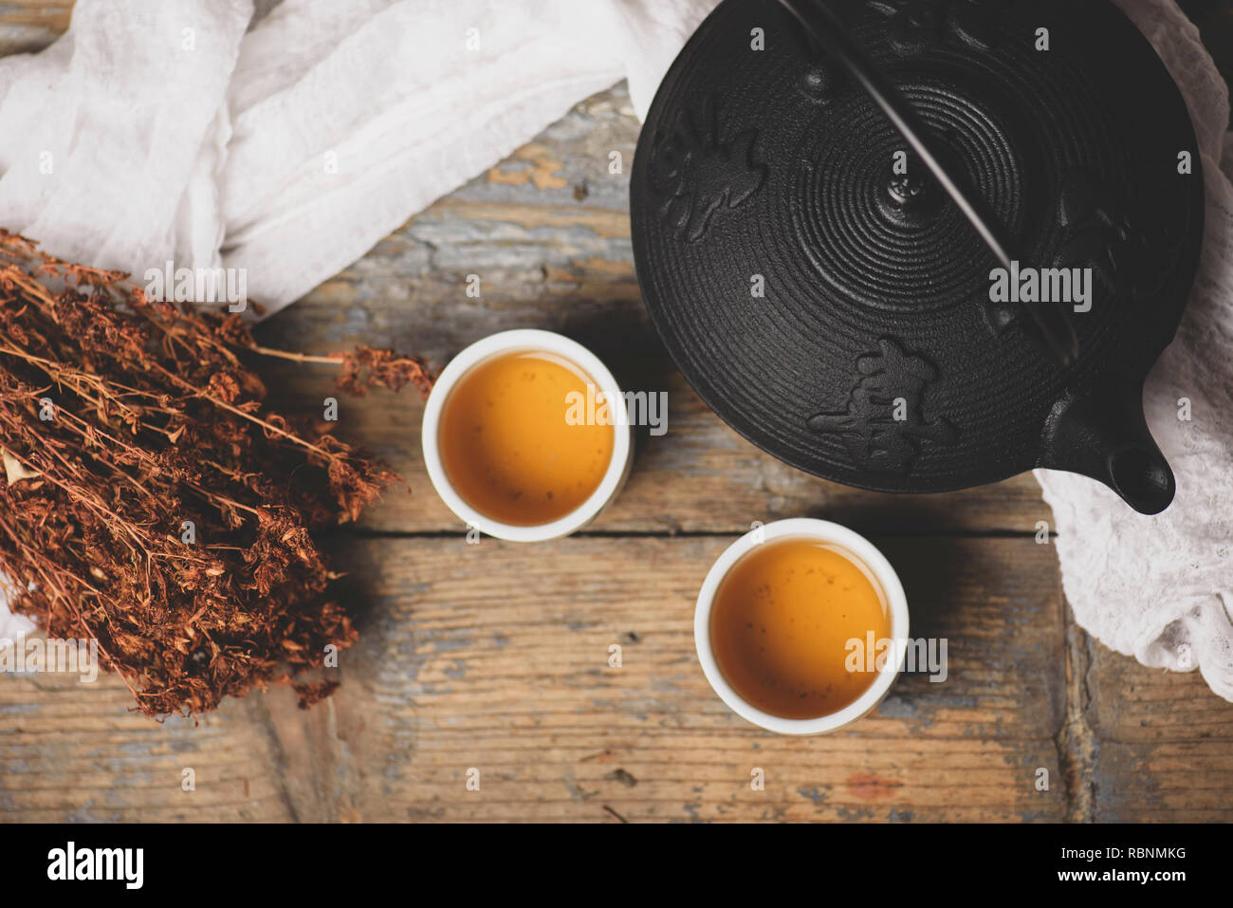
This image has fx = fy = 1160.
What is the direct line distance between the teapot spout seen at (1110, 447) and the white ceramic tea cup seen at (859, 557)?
101 millimeters

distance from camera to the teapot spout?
311 millimeters

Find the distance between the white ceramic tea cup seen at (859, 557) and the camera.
390 millimeters

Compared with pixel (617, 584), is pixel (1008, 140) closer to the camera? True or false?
true

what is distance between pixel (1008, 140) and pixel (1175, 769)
242 millimeters

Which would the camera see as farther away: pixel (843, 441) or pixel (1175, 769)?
pixel (1175, 769)

